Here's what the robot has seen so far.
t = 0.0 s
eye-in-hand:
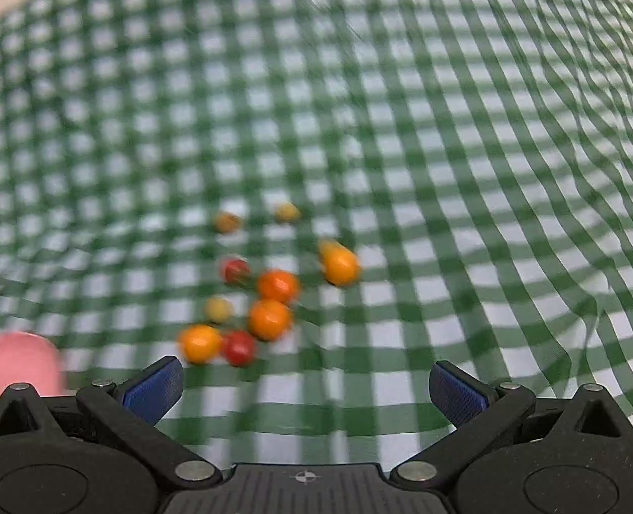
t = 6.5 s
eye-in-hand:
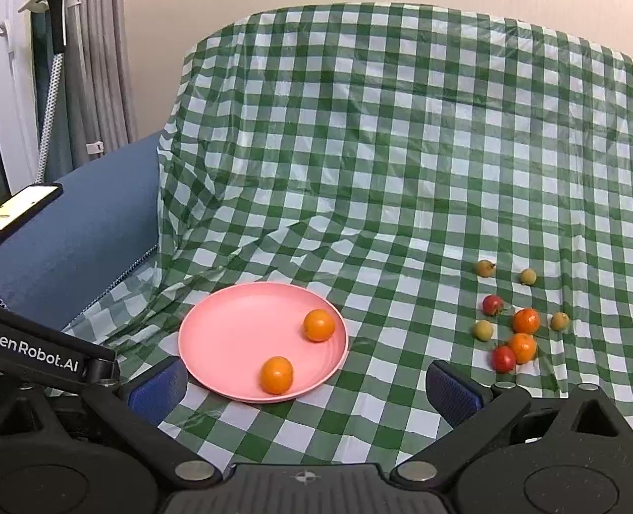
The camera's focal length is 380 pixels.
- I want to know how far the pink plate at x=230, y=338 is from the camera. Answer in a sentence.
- I'd estimate 44.1 centimeters.
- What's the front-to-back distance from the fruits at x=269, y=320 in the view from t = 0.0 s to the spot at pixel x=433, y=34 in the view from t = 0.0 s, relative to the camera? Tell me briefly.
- About 18.9 centimeters.
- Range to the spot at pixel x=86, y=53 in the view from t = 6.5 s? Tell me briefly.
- Depth: 78.0 centimeters.
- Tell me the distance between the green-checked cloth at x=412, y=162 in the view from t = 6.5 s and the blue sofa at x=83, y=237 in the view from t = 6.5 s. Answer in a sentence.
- It comes to 56.2 centimeters.
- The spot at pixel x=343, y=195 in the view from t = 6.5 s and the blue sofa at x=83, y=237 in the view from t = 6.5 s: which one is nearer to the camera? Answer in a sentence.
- I'd say the blue sofa at x=83, y=237 in the view from t = 6.5 s.
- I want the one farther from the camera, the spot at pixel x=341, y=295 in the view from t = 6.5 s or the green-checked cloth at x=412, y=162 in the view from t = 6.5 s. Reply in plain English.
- Probably the green-checked cloth at x=412, y=162 in the view from t = 6.5 s.
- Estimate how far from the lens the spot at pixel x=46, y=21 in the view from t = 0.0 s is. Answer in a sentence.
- Its depth is about 43.5 centimeters.
